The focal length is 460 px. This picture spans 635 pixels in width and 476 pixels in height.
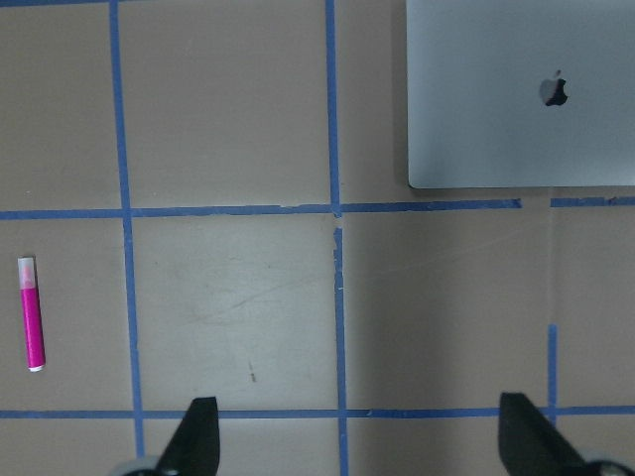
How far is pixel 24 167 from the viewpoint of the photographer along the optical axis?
52.5cm

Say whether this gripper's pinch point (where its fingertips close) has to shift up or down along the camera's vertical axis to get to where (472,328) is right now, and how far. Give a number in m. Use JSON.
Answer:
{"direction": "down", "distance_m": 0.044}

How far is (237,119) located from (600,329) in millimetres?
474

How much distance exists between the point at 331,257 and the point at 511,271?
0.203 metres

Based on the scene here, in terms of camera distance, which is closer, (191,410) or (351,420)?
(191,410)

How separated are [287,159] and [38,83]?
0.965 feet

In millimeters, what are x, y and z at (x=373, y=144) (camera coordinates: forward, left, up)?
(512, -59, 107)

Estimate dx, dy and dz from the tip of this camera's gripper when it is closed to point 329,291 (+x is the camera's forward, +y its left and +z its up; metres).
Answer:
(0.366, 0.001, -0.001)

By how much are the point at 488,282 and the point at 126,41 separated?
487 millimetres

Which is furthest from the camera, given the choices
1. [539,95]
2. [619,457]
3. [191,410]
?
[619,457]

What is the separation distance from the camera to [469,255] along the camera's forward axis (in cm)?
51.9

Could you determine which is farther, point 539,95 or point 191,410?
point 539,95

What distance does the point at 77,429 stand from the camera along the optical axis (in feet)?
1.799

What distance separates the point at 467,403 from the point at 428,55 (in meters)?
0.393

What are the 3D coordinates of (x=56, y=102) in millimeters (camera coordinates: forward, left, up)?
(518, 298, 155)

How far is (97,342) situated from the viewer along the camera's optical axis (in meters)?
0.539

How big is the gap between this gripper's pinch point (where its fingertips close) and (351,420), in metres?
0.409

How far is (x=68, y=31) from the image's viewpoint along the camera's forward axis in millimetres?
512

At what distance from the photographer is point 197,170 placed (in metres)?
0.520

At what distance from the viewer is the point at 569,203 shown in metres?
0.511

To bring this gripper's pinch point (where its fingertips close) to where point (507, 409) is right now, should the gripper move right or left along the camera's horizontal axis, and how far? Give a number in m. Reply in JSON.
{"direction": "right", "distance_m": 0.044}

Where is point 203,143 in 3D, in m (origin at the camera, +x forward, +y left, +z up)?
(0.517, 0.131, 0.109)

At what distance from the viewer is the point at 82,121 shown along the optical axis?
519mm

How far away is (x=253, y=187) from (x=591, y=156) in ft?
1.221

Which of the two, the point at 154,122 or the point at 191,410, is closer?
the point at 191,410

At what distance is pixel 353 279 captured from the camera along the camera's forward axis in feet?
1.722

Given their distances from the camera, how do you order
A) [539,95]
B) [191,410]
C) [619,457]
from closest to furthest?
[191,410], [539,95], [619,457]
